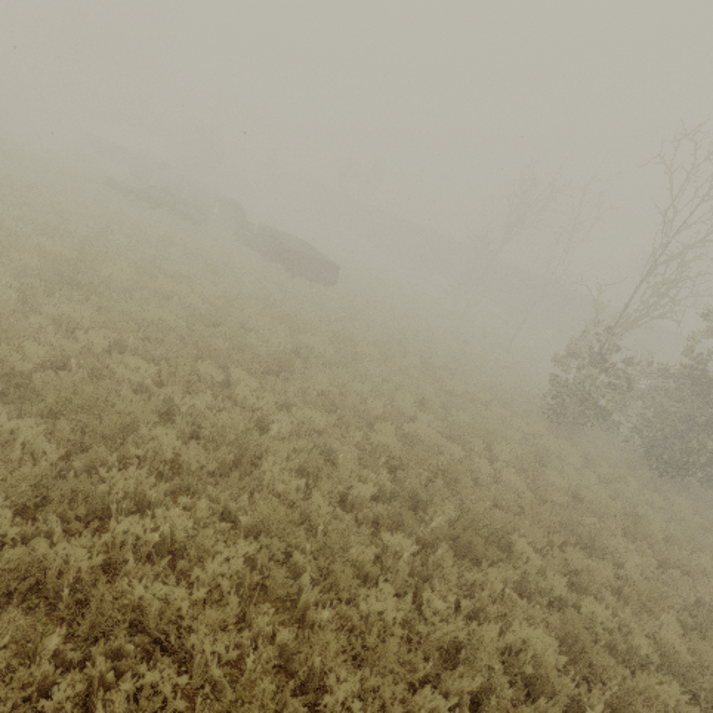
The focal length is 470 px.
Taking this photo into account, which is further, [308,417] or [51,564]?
[308,417]

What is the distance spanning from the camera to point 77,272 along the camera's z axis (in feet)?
33.4

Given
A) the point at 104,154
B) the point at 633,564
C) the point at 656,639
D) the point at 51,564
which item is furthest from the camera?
the point at 104,154

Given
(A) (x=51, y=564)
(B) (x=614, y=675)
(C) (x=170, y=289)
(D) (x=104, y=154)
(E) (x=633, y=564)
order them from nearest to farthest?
(A) (x=51, y=564) < (B) (x=614, y=675) < (E) (x=633, y=564) < (C) (x=170, y=289) < (D) (x=104, y=154)

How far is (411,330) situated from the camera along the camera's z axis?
2062cm

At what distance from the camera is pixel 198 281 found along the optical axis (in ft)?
45.5

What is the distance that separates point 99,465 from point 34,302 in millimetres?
4855

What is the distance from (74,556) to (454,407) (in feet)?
34.7

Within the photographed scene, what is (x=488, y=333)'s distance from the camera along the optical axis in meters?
31.4

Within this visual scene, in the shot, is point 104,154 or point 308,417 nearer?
point 308,417

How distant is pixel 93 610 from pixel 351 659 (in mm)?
2385

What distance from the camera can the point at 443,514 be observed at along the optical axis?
754cm

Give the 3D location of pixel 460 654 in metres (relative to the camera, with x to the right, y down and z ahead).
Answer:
(1.18, 3.39, 5.25)

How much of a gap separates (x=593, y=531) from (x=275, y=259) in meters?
17.6

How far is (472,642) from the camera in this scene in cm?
507

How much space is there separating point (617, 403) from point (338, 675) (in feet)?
45.2

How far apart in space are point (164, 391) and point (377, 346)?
939cm

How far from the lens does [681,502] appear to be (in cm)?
1311

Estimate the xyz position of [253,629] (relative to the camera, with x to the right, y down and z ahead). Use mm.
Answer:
(-967, 2572, 4323)

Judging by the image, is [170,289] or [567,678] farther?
[170,289]

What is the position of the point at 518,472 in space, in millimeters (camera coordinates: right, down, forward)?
(3716, 2694, 10830)

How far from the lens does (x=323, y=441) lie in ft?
27.5
